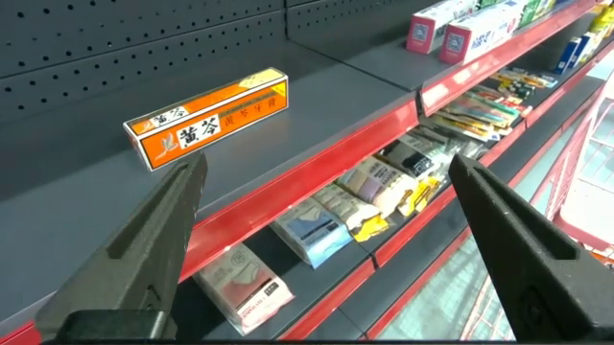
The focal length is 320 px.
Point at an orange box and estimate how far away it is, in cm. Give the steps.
Position in the image: (207, 117)
Opposite edges: (135, 148), (288, 82)
Apparent size = √((288 - 135)² + (148 - 82)²) = 167 px
Real size ≈ 18.8 cm
Distance from the camera = focal length × real size / apparent size = 320 × 18.8 / 167 = 36.0 cm
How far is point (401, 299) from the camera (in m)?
1.081
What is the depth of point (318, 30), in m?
0.658
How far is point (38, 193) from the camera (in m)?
0.323
